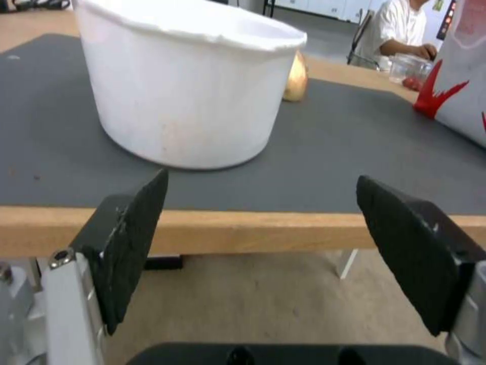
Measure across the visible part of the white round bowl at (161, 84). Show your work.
Actual size ≈ 18.1 cm
Endpoints: (91, 84), (285, 84)
Size in the image = 285 − 91 = 194 px
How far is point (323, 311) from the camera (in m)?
1.109
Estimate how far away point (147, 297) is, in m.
1.009
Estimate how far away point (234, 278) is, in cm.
114.4
